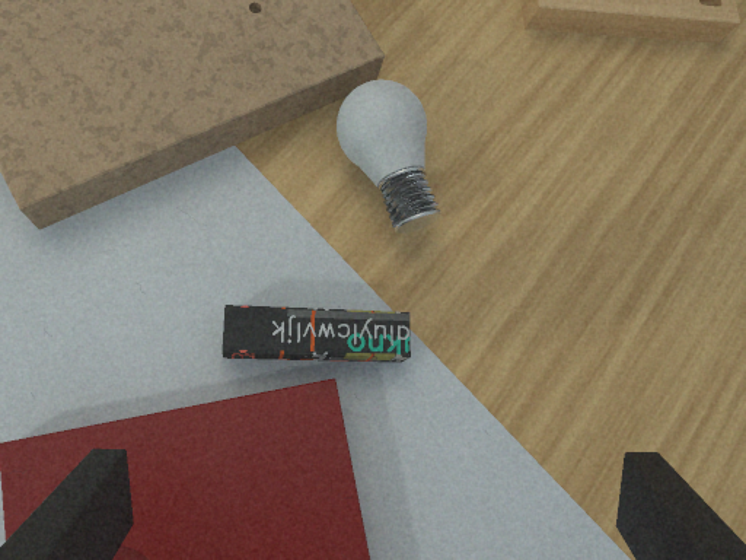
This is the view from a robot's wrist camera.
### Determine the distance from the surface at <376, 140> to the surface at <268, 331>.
69 mm

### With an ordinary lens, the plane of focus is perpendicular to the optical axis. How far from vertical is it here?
72 degrees

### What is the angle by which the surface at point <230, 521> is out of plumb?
90 degrees

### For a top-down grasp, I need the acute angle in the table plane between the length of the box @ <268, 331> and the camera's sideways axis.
0 degrees

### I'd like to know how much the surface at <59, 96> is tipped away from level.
0 degrees

